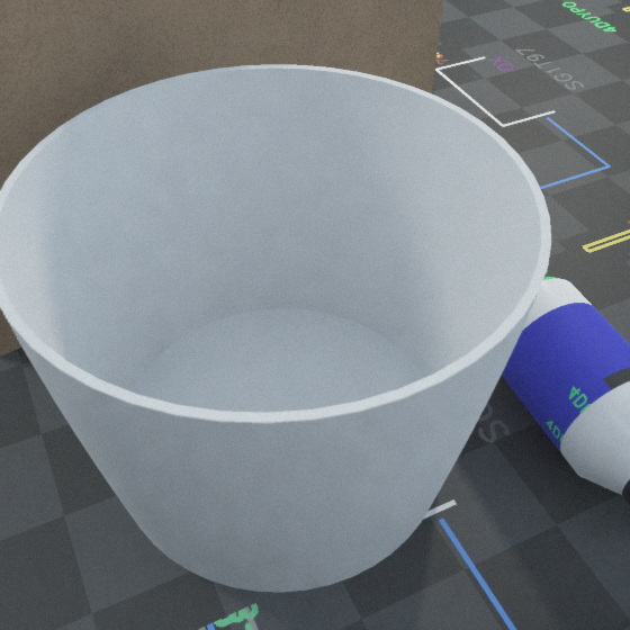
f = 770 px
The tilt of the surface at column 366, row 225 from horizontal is 82°.
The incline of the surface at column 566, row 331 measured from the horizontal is 16°.
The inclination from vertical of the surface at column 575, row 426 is 22°.
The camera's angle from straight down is 44°.
